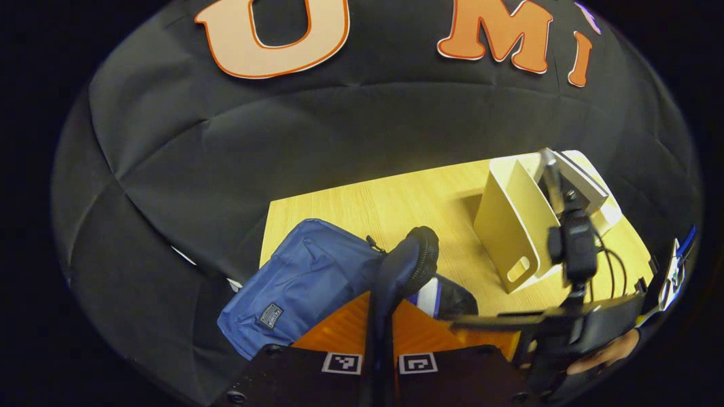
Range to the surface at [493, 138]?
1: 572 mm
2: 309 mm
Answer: 1
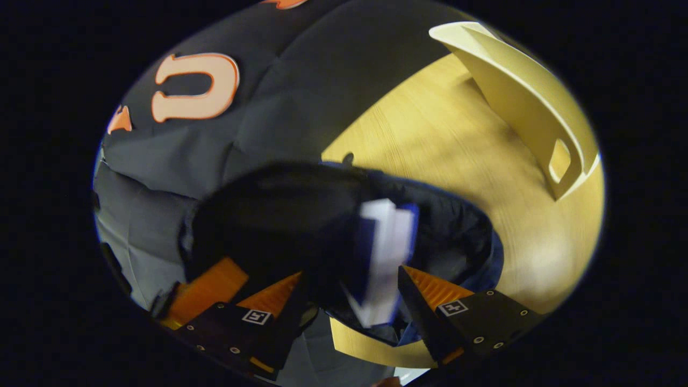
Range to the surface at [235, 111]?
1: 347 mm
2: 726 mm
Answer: 1
